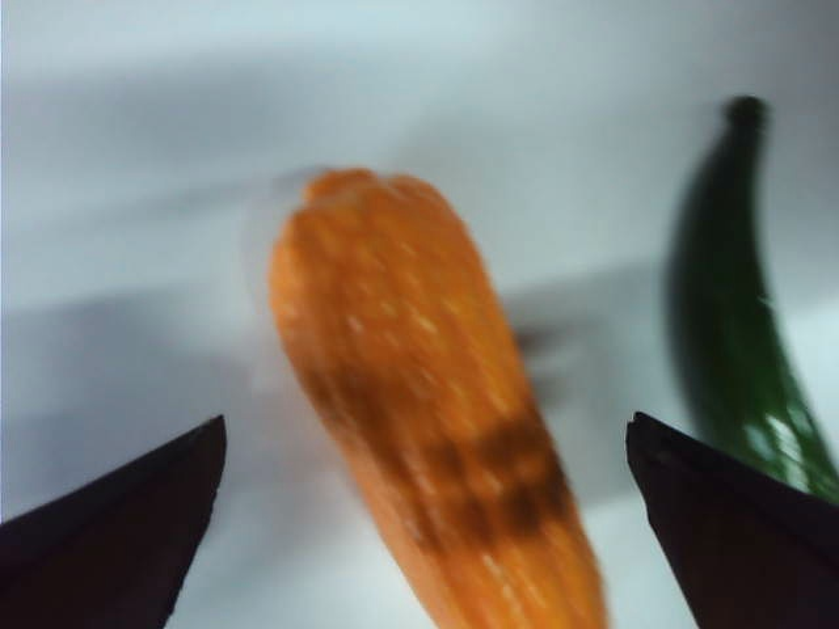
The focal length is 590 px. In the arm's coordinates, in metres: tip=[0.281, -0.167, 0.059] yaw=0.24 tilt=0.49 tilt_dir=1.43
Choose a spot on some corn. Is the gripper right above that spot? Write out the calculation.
Corn: pixel (420, 433)
Spot straight below the gripper: (429, 435)
Offset right in the image ~ -0.004 m
Offset up in the image ~ 0.001 m
Image right, in the arm's axes = (cos(yaw), sin(yaw)) = (cos(0.24), sin(0.24)) = (0.971, 0.238)
Image up, in the arm's axes = (-sin(yaw), cos(yaw)) = (-0.238, 0.971)
Move = offset right * image right + offset up * image up = -0.004 * (0.971, 0.238) + 0.001 * (-0.238, 0.971) = (-0.004, 0.000) m
Target = tip + move = (0.281, -0.167) + (-0.004, 0.000) = (0.277, -0.167) m
Distance to move = sqrt((-0.004)**2 + 0.000**2) = 0.004 m
Lined up (within 0.02 m)? 0.004 < 0.02, so yes
